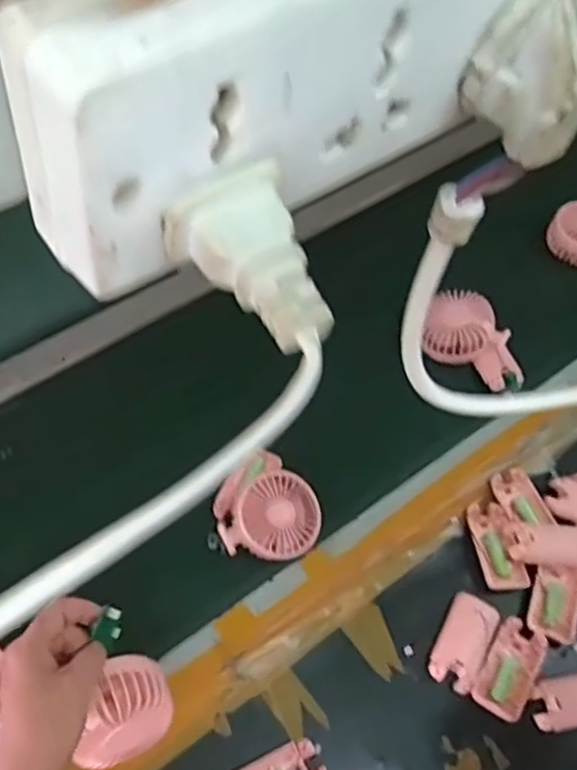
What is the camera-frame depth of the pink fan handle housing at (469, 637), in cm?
64.8
